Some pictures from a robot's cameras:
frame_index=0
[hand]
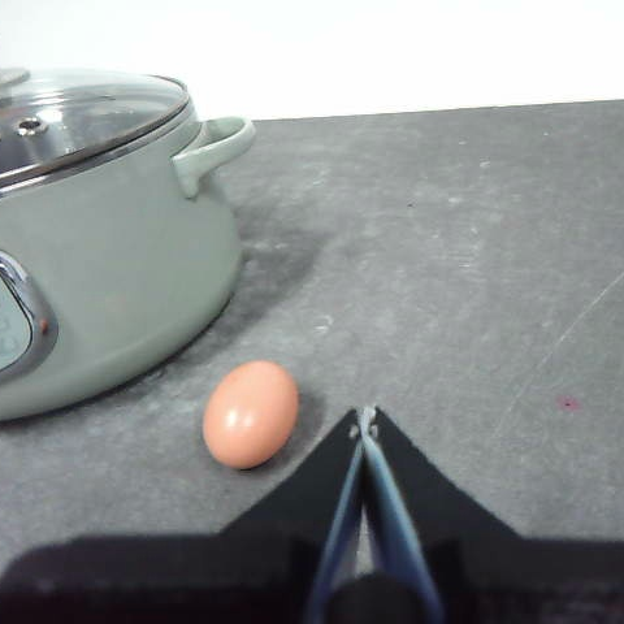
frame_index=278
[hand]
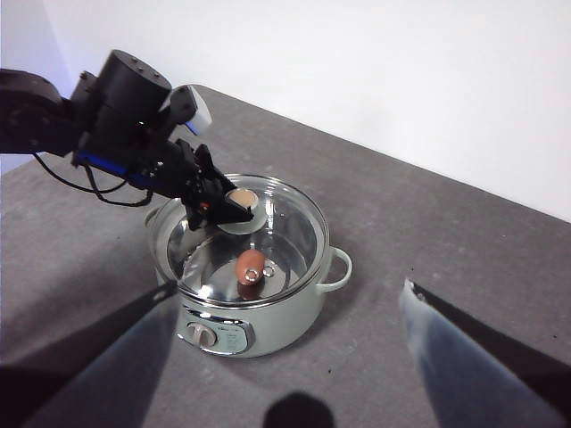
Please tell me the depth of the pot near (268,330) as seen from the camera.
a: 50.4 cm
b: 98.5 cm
a

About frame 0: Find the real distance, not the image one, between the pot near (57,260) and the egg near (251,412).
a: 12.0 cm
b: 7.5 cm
a

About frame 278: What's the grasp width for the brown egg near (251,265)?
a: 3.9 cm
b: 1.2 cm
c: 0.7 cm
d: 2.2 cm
a

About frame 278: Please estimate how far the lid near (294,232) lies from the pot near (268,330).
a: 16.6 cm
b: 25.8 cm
a

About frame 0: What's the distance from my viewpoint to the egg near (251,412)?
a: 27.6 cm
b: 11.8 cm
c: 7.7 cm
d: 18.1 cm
a

